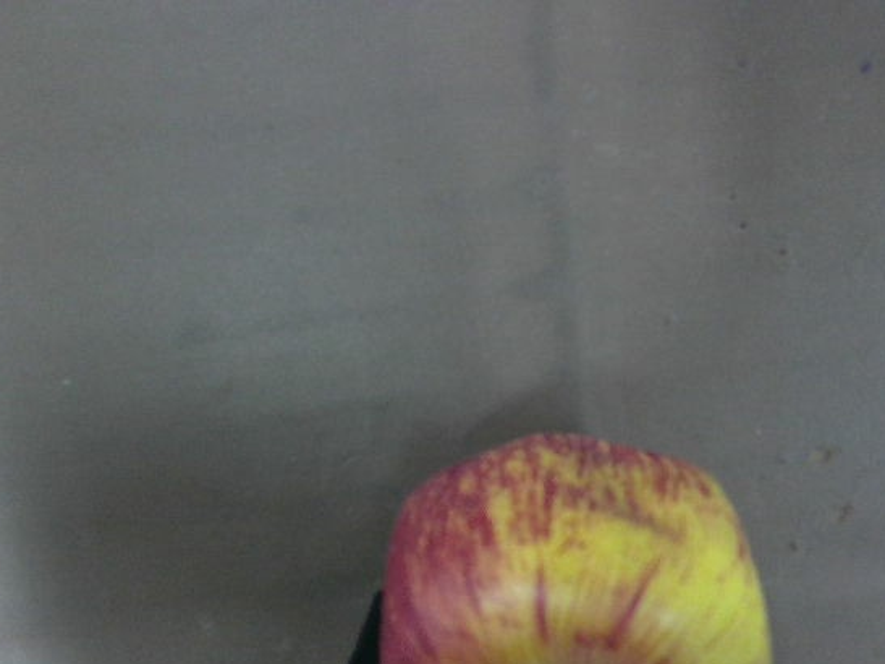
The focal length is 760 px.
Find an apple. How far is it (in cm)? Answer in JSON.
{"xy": [575, 624], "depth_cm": 10.4}
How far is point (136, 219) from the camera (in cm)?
15.2
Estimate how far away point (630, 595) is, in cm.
10.5
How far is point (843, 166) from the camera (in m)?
0.150
